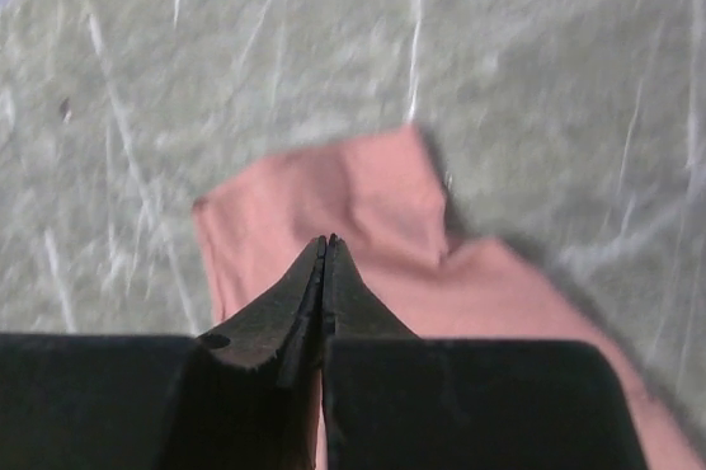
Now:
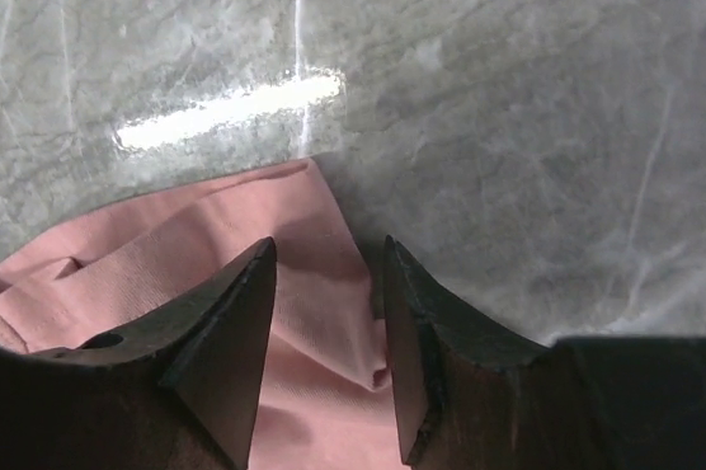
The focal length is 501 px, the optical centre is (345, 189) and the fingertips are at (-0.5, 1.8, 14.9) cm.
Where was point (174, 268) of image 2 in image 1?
[320, 190]
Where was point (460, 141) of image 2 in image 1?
[508, 112]
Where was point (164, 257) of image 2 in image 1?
[315, 184]
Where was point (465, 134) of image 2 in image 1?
[511, 108]
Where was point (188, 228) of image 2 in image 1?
[333, 166]
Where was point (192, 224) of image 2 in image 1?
[336, 164]
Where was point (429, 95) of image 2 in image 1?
[491, 84]
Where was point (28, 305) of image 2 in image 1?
[223, 218]
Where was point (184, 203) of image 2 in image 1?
[332, 152]
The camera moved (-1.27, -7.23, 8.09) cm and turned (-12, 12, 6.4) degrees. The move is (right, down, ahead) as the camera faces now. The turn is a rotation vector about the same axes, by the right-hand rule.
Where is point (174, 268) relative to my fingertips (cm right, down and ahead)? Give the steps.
Same point in image 1: (320, 190)
Lens distortion: small
Corrected for the turn = (320, 190) rotated by (12, -12, -6.4) degrees = (204, 91)
Disparity in y = 91 - 268 = -177 px
Pixels from centre = 91 - 189 = -98 px
Depth = (focal length × move down - pixels from centre × move ahead) / disparity = (501 × (-7.23) - (-98) × 8.09) / (-177) = (-3622.23 - (-792.82)) / (-177) = -2829.41 / (-177) = 16.0 cm
Right of the camera = (x - centre x) × depth / focal length = (174 - 345) × 16.0 / 501 = -5.5 cm
Down from the camera = (y - centre y) × depth / focal length = (268 - 189) × 16.0 / 501 = 2.5 cm
From the fingertips = (right, down, depth) - fingertips = (-5.5, 2.5, 16.0) - (-0.5, 1.8, 14.9) = (-5.0, 0.7, 1.1) cm
Between the fingers? maybe
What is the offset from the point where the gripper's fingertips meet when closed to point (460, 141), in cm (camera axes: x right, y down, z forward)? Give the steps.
Same point in image 1: (508, 112)
Lens distortion: small
Corrected for the turn = (508, 112) rotated by (12, -12, -6.4) degrees = (388, -7)
Disparity in y = -7 - 141 = -148 px
Pixels from centre = -7 - 189 = -196 px
Depth = (focal length × move down - pixels from centre × move ahead) / disparity = (501 × (-7.23) - (-196) × 8.09) / (-148) = (-3622.23 - (-1585.64)) / (-148) = -2036.59 / (-148) = 13.8 cm
Right of the camera = (x - centre x) × depth / focal length = (460 - 345) × 13.8 / 501 = 3.2 cm
Down from the camera = (y - centre y) × depth / focal length = (141 - 189) × 13.8 / 501 = -1.3 cm
From the fingertips = (right, down, depth) - fingertips = (3.2, -1.3, 13.8) - (-0.5, 1.8, 14.9) = (3.7, -3.1, -1.1) cm
Between the fingers? no
